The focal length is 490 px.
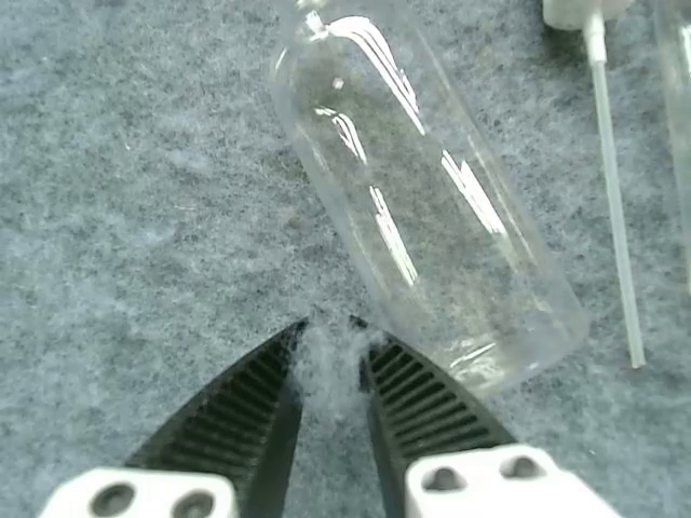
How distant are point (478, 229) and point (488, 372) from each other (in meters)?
0.040

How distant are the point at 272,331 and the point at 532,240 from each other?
0.256 ft

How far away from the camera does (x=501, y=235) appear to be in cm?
13.8

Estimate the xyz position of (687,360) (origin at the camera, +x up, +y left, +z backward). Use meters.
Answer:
(-0.028, -0.092, -0.132)

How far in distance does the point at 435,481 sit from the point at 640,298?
9.2 centimetres

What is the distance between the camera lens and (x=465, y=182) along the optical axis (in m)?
0.140

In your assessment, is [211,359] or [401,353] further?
[211,359]

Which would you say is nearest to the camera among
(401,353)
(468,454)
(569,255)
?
(468,454)

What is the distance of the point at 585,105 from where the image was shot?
0.461 feet

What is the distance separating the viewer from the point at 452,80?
0.471ft

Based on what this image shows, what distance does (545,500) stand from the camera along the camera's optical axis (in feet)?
0.228

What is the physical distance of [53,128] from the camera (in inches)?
5.88

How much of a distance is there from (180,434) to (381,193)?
84 millimetres

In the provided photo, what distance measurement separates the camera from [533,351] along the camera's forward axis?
0.441ft

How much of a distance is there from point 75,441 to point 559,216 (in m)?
0.151

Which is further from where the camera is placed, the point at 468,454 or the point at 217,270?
the point at 217,270

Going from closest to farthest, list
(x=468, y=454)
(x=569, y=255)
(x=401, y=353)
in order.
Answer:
(x=468, y=454)
(x=401, y=353)
(x=569, y=255)

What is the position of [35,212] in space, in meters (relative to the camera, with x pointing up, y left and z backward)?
(0.014, 0.093, -0.147)

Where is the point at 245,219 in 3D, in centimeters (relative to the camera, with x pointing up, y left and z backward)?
(1.1, 2.9, -14.3)

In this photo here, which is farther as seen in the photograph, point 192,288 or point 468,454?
point 192,288

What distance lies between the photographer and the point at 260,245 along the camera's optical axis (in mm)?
142

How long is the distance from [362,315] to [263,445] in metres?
0.056

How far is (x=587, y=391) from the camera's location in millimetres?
132
